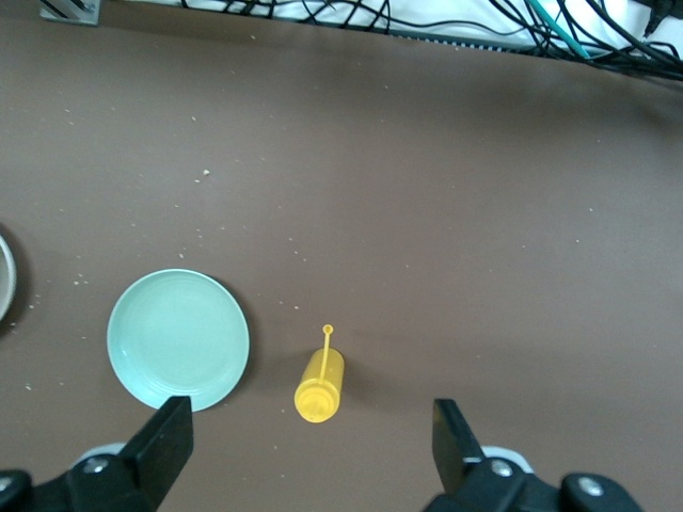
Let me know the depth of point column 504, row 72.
56 cm

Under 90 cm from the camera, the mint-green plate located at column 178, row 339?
yep

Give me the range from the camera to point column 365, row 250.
57 cm

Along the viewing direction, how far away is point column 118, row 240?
59 cm

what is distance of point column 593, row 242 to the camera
56 cm

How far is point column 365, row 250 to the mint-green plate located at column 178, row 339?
29 cm

